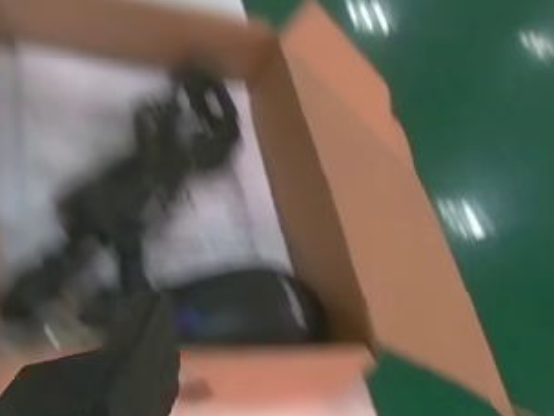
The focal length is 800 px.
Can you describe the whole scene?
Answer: An open brown cardboard box with a pale bottom fills much of the view, and one flap is folded out to the right. Inside are an irregular black object and a smooth, rounded black one, both blurred. Around the box is a glossy green surface with bright reflections, and a dark shape that may be part of the gripper pokes in at the lower left.
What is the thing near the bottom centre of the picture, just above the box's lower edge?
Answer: It is a smooth, rounded black object, though the blur makes it hard to say exactly what it is.
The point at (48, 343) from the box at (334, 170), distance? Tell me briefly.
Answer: Looks like 7.5in.
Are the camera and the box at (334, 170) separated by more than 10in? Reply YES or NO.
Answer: YES
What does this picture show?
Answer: It is a blurry view into an open cardboard box holding some dark objects, set against a shiny green surface.
